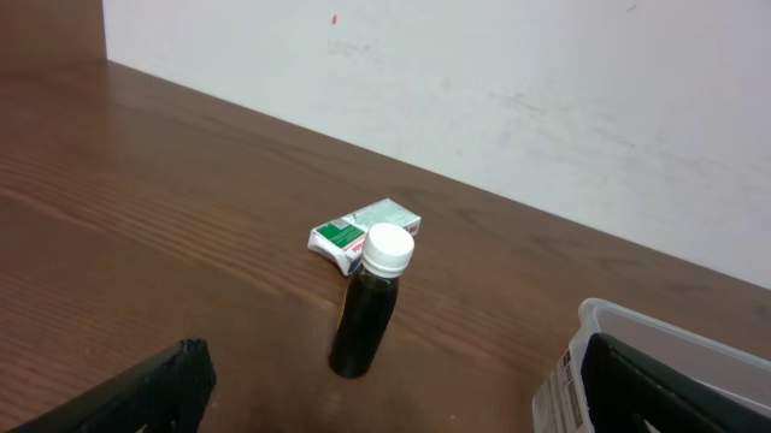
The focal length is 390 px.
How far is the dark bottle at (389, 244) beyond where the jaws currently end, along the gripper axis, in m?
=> about 0.131 metres
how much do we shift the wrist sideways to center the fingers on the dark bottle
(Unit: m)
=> 0.001 metres right
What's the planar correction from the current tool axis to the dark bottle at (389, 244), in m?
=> 0.001 metres right, 0.044 metres down
